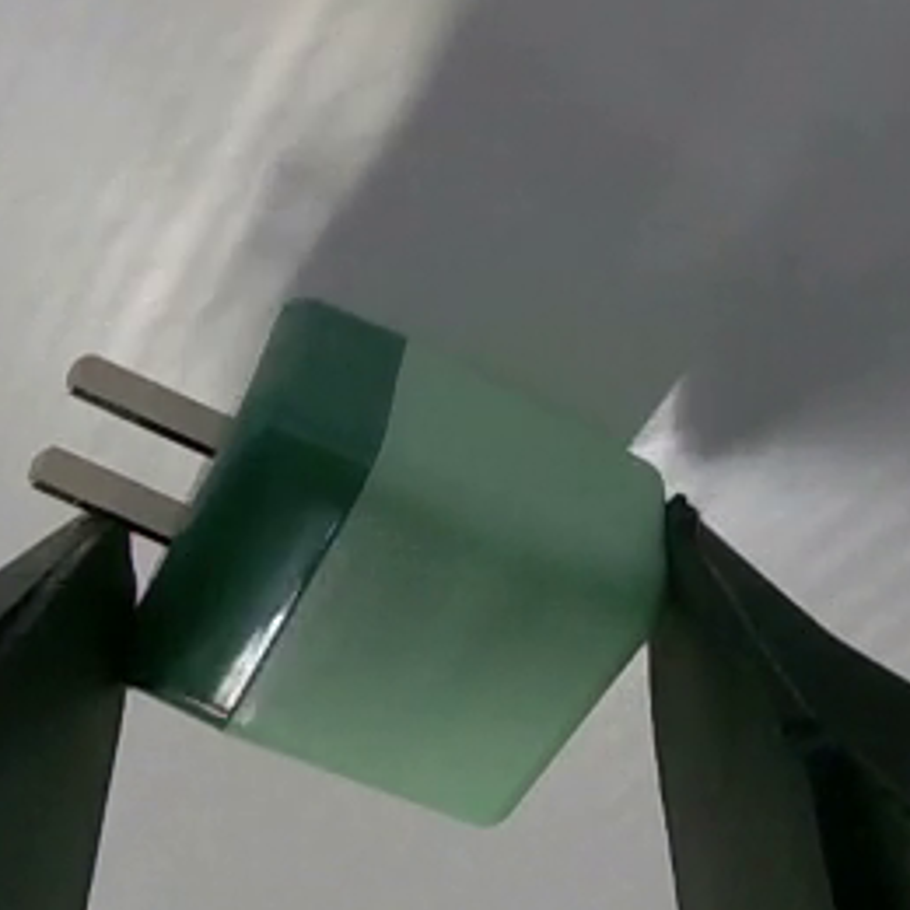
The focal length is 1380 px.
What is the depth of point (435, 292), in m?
0.151
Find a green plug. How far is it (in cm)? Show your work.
Location: (414, 572)
Opposite edges: (255, 739), (428, 349)
Apparent size = √((428 − 255)² + (739 − 349)²) = 427 px
Real size ≈ 4.2 cm
Distance = focal length × real size ÷ apparent size = 1380 × 4.2 ÷ 427 = 13.6 cm
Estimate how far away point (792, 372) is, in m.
0.146
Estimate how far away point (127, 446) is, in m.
0.172
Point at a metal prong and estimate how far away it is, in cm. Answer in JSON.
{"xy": [103, 383], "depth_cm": 13.7}
